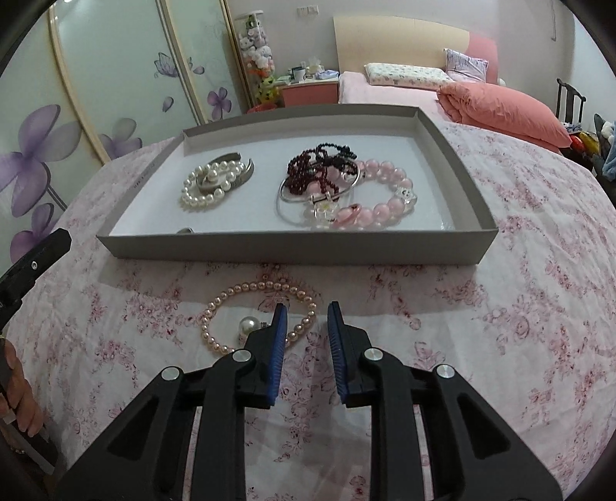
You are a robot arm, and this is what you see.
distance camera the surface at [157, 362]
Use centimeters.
12.2 centimeters.
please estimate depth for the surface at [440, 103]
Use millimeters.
1045 millimeters.
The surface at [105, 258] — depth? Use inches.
7.6 inches.
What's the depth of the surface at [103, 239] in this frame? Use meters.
0.162 meters.
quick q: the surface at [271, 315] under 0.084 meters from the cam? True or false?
False.
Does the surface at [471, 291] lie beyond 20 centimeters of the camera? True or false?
False.
